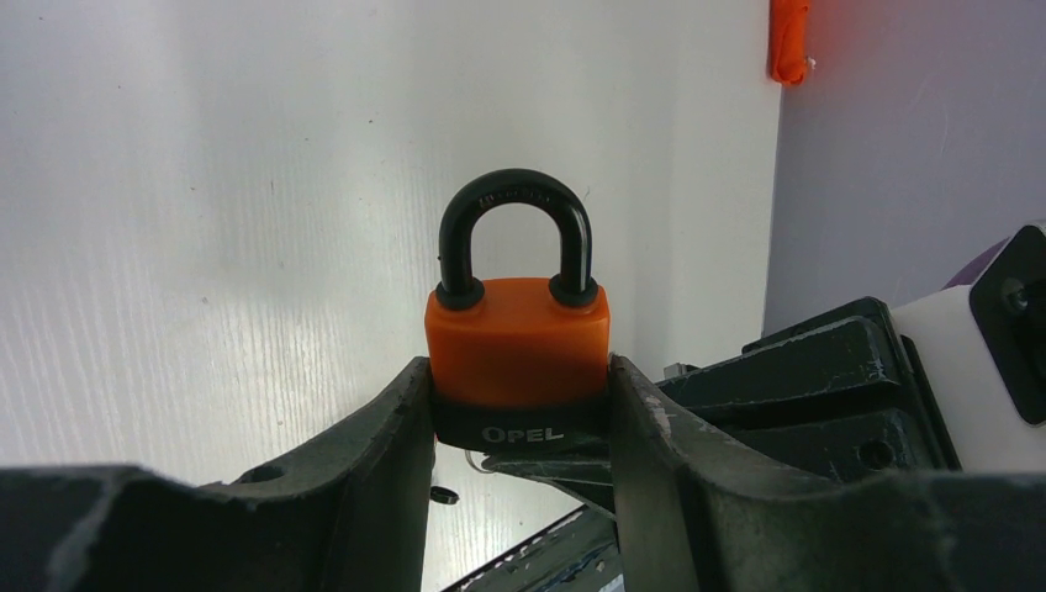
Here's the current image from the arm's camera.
1. Does the orange padlock measure more than 0.02m in width?
(1) Yes
(2) No
(1)
2. Please state whether the orange padlock is down or up from the black shackle in the image frame.
(1) down
(2) up
(1)
